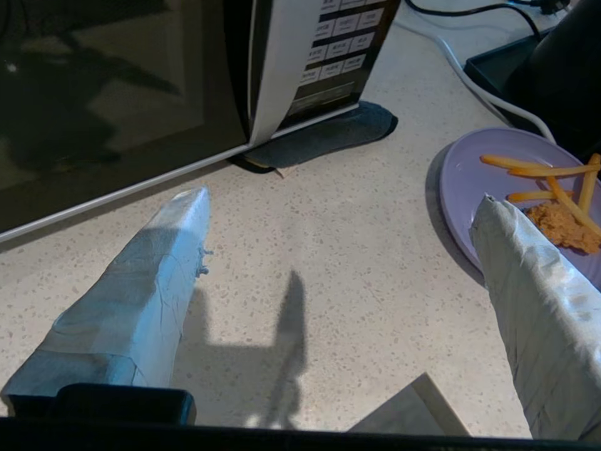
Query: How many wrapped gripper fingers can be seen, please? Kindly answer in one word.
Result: Two
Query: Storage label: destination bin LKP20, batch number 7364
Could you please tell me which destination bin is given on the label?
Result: The destination bin is LKP20.
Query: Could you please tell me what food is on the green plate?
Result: The plate is actually purple, and it holds fries and a piece of crispy-looking brown food.
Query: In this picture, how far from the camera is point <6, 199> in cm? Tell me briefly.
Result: 23.4 centimeters, roughly.
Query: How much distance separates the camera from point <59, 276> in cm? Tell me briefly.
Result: Approximately 28.6 centimeters.
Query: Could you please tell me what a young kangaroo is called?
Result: A young kangaroo is called a joey.
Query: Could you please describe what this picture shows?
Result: A gripper is held over a pale speckled counter with a microwave, a plate of fries and other food, and some cables.
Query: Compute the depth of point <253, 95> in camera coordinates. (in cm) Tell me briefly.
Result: Estimated at 26.2 centimeters.
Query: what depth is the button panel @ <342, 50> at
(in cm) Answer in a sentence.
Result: I'd say 30.1 centimeters.
